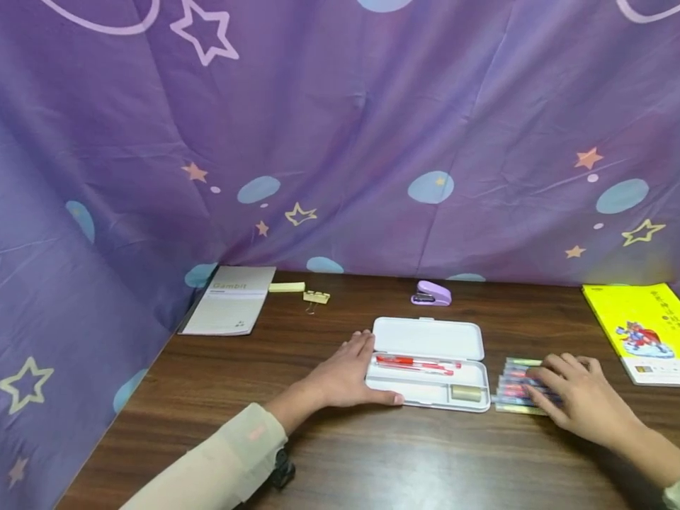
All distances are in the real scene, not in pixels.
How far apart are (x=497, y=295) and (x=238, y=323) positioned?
543mm

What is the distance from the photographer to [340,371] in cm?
52.2

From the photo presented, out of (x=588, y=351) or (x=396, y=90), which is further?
(x=588, y=351)

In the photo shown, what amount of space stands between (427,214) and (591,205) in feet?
0.86

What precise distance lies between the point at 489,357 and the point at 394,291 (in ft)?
0.79

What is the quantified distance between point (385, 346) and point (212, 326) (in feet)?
1.13

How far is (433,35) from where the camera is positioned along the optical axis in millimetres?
397

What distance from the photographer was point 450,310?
692 mm

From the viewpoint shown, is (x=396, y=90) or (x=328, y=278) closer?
(x=396, y=90)

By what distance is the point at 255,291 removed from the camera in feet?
2.56

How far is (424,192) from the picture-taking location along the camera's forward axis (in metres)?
0.55

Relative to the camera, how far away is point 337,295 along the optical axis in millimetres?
753

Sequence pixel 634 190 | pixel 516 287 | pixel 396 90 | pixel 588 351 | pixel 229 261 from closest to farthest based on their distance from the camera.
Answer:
pixel 396 90 < pixel 634 190 < pixel 588 351 < pixel 516 287 < pixel 229 261

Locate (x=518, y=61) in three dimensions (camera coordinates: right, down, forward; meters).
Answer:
(0.206, -0.248, 0.385)

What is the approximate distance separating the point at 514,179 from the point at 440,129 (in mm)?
157

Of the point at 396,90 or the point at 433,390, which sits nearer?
the point at 396,90

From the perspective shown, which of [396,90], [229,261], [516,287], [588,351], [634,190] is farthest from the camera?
[229,261]

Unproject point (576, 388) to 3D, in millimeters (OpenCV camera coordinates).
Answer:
(321, 202, 442)

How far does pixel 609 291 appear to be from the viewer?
2.222 feet

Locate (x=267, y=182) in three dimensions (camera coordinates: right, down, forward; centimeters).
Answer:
(-11.7, -13.1, 57.9)

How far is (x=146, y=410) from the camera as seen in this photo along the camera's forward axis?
591 mm

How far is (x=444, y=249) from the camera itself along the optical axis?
66.2 cm

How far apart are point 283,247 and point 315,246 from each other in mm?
75
